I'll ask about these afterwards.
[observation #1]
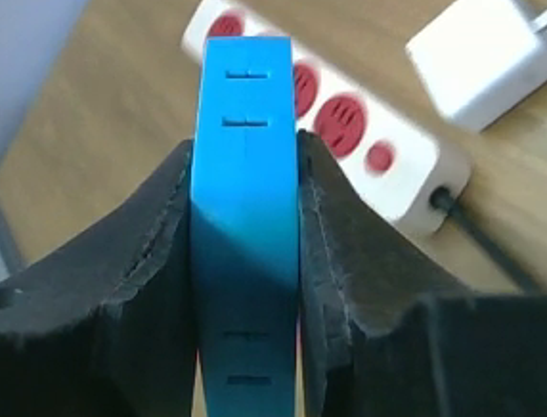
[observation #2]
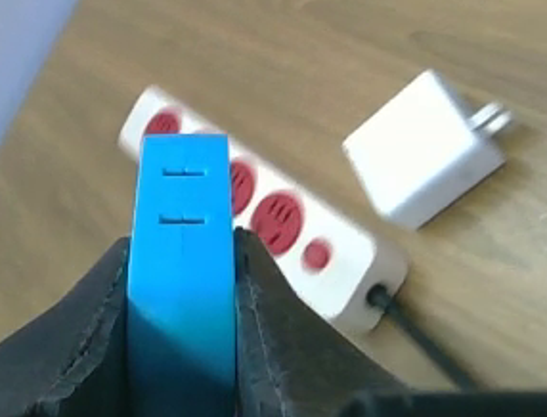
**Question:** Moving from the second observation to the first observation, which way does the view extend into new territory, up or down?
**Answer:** down

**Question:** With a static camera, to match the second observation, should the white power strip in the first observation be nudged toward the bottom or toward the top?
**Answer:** toward the bottom

